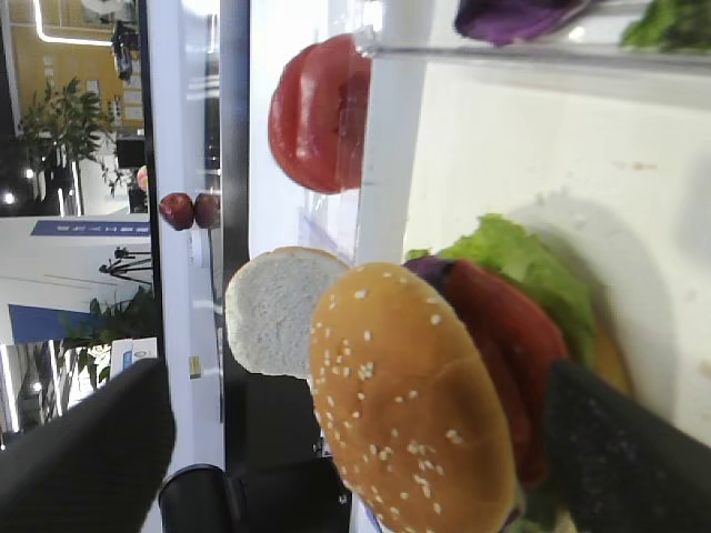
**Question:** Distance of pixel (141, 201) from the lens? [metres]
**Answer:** 5.073 m.

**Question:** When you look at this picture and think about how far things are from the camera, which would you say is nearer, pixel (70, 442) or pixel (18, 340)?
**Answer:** Pixel (70, 442).

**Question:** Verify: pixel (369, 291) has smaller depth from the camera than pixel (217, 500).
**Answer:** Yes.

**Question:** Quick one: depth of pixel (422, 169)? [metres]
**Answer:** 0.265 m.

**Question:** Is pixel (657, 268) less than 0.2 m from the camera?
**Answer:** Yes.

